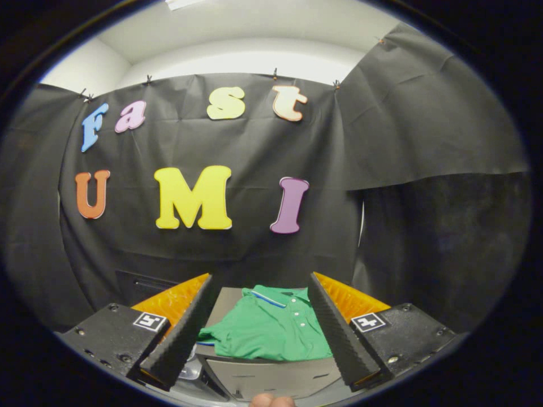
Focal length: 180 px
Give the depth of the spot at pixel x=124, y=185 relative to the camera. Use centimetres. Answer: Roughly 69.1 centimeters.
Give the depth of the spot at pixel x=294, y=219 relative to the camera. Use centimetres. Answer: Roughly 85.7 centimeters.
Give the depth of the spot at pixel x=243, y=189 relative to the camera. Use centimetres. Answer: Roughly 80.9 centimeters.
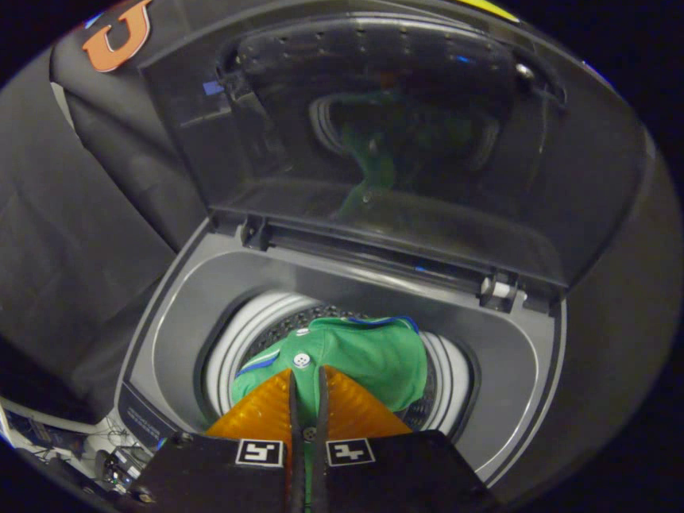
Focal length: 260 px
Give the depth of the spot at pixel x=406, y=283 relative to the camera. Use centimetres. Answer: Roughly 22.4 centimeters.
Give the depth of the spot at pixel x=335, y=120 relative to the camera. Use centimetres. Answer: Roughly 14.8 centimeters.
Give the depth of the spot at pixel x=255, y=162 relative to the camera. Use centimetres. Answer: Roughly 19.1 centimeters.
